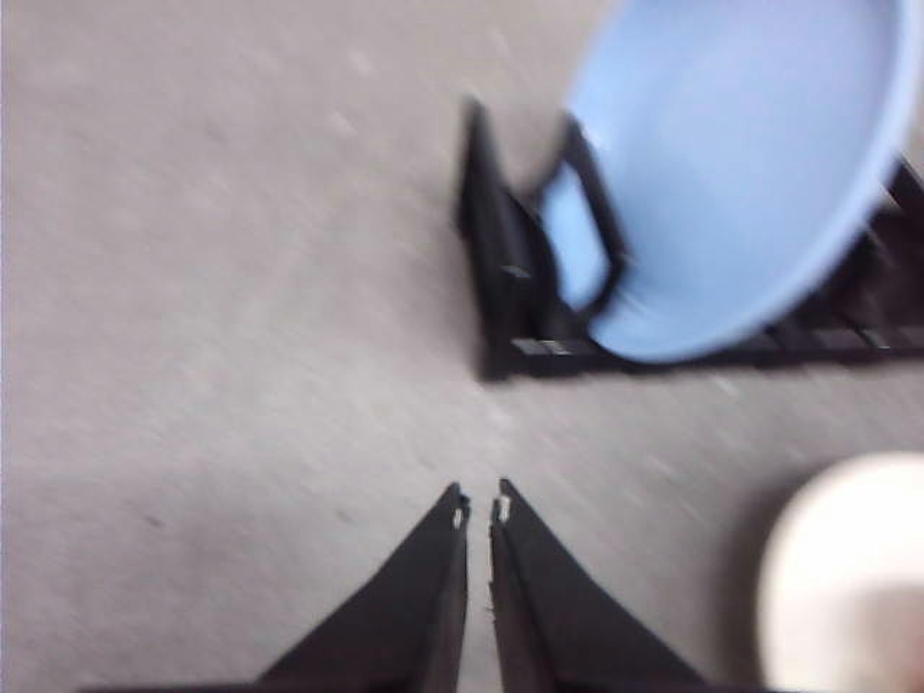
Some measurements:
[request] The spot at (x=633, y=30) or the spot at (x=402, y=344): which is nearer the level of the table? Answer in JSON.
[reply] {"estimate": "spot at (x=402, y=344)"}
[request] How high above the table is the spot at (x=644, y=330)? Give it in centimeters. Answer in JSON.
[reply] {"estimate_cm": 3.7}
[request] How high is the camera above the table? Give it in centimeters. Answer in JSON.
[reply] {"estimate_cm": 26.1}
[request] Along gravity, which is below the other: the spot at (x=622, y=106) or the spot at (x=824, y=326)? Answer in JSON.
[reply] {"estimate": "spot at (x=824, y=326)"}
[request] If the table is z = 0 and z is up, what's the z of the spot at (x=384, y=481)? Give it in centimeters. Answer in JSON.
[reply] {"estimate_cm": 0.0}
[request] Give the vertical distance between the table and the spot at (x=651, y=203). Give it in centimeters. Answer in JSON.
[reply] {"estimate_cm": 5.6}
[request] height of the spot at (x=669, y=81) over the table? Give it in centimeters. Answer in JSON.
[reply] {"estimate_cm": 9.4}
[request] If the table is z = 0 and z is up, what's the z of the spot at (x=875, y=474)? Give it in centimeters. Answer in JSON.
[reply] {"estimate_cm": 2.3}
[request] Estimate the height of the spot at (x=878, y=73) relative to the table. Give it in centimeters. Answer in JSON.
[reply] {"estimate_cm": 16.5}
